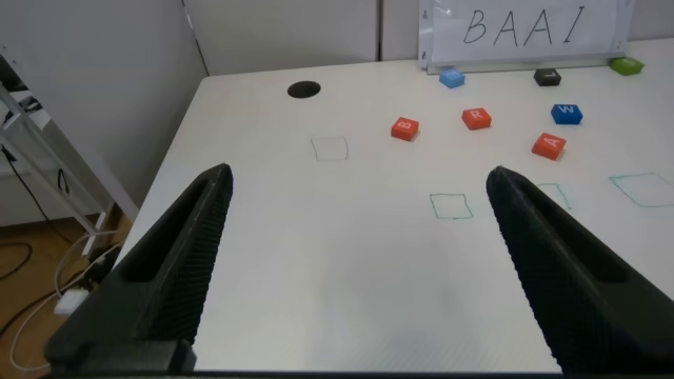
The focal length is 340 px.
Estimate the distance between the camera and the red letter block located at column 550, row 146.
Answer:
0.428 m
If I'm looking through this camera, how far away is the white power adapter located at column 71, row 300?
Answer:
0.853 m
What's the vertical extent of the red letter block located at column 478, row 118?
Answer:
0.017 m
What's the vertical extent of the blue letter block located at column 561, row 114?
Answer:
0.017 m
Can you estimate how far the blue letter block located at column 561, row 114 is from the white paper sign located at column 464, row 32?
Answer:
0.217 m
